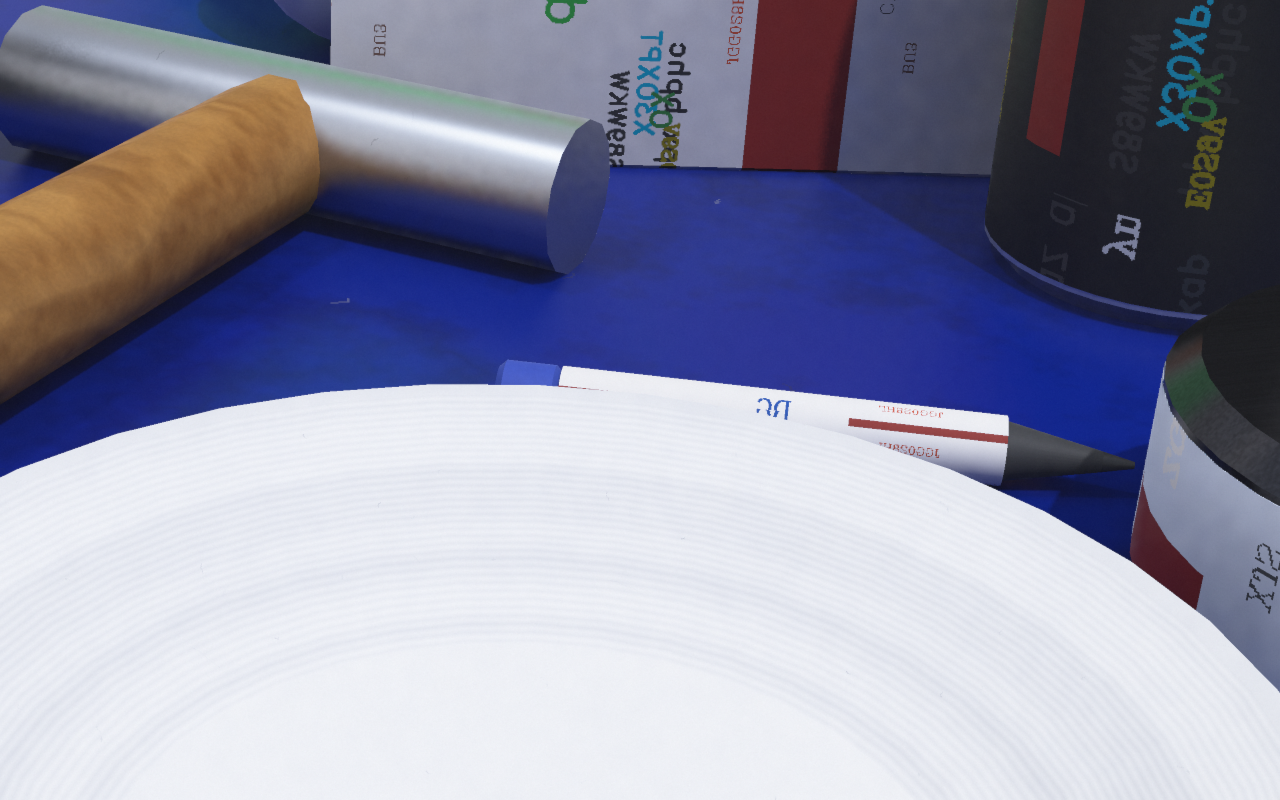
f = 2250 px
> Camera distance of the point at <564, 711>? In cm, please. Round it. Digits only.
26
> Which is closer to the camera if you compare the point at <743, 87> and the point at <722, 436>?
point at <722, 436>
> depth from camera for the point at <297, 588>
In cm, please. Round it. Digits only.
27
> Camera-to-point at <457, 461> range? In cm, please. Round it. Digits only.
29
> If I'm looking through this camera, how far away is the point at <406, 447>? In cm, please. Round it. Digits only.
29
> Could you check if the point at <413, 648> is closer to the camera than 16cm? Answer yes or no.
no
